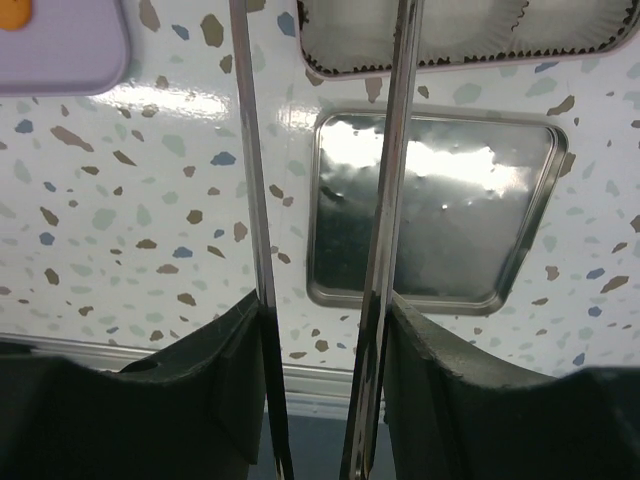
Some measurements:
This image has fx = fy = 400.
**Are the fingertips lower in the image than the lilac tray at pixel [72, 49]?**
yes

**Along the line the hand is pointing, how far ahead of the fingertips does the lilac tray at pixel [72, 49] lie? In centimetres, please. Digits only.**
18.4

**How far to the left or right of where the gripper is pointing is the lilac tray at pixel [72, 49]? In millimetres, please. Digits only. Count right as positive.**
-169

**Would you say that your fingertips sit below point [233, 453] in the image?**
no

